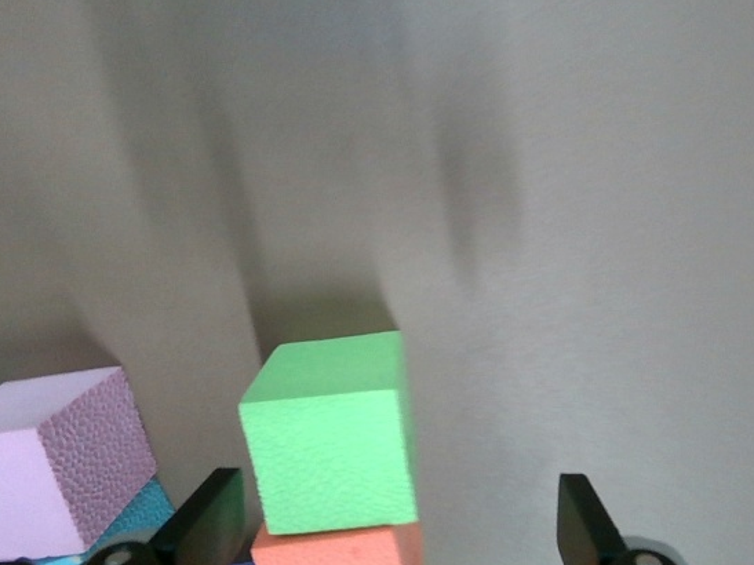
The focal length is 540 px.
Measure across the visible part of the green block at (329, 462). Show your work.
Real size ≈ 8.0 cm
Edge pixels: (317, 341), (337, 530)
Size in pixels = √((337 − 317)² + (530 − 341)²) = 190 px
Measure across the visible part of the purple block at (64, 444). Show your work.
Real size ≈ 8.3 cm
Edge pixels: (57, 374), (77, 552)
Size in pixels = √((77 − 57)² + (552 − 374)²) = 179 px
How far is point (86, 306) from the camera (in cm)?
25.0
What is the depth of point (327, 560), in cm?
21.6
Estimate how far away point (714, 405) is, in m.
0.260
